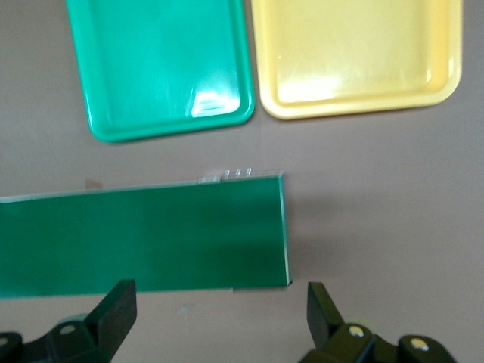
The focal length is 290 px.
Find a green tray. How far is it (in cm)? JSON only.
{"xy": [163, 63], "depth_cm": 44.1}
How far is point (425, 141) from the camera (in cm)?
42.1
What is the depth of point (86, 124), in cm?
46.4
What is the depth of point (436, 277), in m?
0.44
